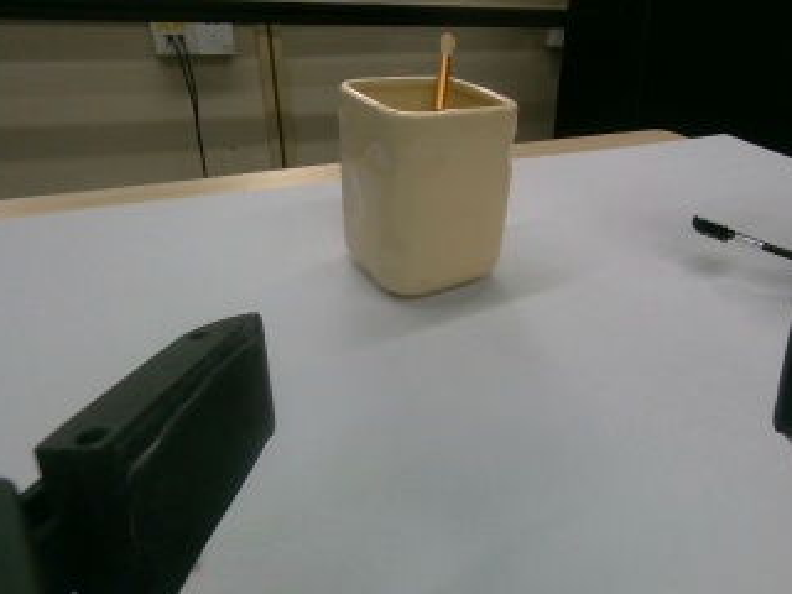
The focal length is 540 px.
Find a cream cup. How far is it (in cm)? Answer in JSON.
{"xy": [426, 174], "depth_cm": 27.5}
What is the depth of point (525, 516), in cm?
20.4
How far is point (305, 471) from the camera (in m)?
0.213
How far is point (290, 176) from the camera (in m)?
0.517
